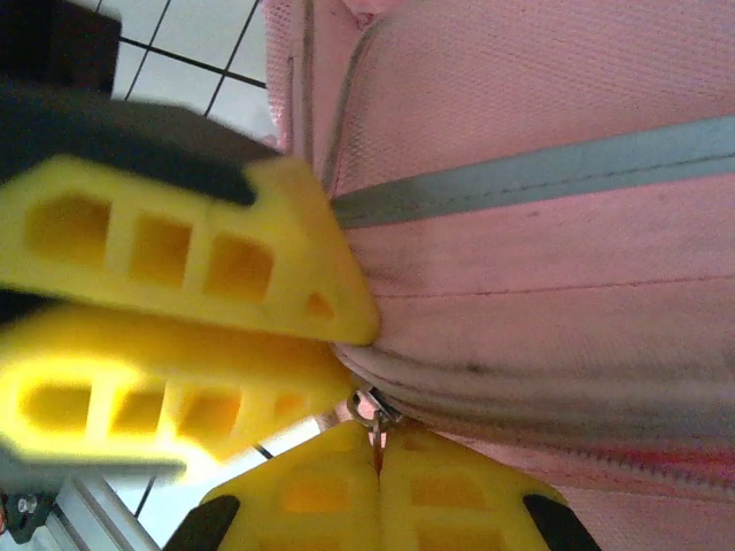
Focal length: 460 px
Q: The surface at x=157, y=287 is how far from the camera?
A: 6.7 cm
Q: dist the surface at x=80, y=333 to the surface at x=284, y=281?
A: 3.3 cm
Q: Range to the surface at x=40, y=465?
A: 7.4 cm
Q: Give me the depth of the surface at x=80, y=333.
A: 7.1 cm
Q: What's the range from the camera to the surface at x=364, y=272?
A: 10.0 cm
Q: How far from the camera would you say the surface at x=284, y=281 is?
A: 7.3 cm
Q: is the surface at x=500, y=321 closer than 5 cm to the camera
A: no
